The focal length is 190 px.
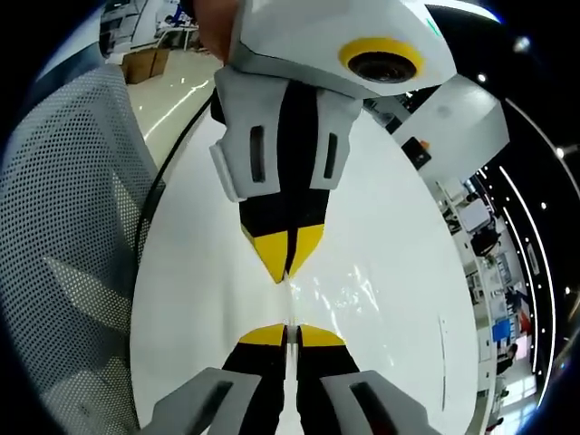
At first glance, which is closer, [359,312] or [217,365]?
[217,365]

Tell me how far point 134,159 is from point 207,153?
0.11m

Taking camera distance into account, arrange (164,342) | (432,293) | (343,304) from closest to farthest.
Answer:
(164,342), (343,304), (432,293)

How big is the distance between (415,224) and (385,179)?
0.580 feet

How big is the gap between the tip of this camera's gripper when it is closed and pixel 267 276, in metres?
0.08

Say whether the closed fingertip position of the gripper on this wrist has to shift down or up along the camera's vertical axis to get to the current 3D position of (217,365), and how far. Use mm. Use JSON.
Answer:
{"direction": "down", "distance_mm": 65}

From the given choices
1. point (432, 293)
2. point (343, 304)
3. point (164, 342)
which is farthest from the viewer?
point (432, 293)

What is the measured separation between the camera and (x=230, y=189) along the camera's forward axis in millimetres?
92

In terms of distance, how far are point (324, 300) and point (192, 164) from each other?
0.24 meters

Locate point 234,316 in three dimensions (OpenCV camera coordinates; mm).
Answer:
(-53, 82, 162)

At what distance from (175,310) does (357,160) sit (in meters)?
0.54

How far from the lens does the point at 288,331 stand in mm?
104

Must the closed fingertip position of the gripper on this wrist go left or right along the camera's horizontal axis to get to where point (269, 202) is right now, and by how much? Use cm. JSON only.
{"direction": "left", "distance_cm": 2.3}

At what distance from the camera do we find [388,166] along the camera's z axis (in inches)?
26.53

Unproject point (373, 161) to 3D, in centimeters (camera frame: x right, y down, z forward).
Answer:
(28.8, -23.3, 59.0)

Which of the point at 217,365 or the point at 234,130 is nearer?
the point at 234,130

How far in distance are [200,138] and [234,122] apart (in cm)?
23.5

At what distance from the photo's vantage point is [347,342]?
0.669ft

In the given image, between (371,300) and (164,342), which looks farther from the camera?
(371,300)

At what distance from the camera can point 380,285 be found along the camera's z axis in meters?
0.29

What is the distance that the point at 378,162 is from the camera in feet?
2.03

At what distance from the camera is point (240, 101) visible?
66mm

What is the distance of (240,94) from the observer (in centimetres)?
6.4

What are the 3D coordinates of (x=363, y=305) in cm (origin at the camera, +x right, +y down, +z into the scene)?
(10.6, 11.1, 24.7)

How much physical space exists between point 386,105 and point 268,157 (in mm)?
3933

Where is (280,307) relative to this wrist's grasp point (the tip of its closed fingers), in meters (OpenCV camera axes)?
(-0.022, 0.027, 0.062)

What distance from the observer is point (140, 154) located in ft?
0.51
